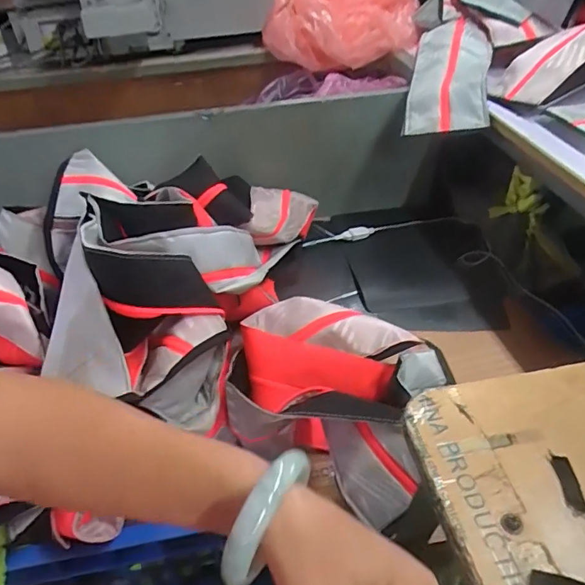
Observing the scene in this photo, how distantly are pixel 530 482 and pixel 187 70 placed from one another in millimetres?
1100

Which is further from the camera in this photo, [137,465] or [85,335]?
[85,335]

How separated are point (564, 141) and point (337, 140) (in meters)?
0.383

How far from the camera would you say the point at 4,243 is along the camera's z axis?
767 mm

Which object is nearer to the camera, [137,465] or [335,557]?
[335,557]

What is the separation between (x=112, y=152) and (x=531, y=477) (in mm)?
812

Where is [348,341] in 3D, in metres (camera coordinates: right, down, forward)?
(0.073, 0.064, 0.652)

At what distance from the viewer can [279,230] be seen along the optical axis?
877 mm

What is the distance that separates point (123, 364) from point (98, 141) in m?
0.495

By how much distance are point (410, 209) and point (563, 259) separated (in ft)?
1.056

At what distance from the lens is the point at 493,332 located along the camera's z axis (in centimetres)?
78.5

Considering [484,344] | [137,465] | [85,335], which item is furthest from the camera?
[484,344]

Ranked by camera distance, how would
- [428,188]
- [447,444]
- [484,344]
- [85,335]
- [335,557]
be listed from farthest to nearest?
1. [428,188]
2. [484,344]
3. [85,335]
4. [447,444]
5. [335,557]

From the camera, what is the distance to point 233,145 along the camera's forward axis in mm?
921

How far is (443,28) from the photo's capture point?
1027 mm

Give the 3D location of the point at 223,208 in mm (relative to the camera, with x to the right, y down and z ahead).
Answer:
(-103, -126, 750)

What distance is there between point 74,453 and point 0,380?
0.064 m

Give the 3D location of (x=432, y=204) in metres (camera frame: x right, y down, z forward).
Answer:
(0.290, -0.182, 1.055)

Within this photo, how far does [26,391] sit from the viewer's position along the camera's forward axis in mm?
294

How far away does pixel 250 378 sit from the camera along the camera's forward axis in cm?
64.2

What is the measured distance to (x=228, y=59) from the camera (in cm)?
115.8

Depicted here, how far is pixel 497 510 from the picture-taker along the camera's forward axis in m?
0.322
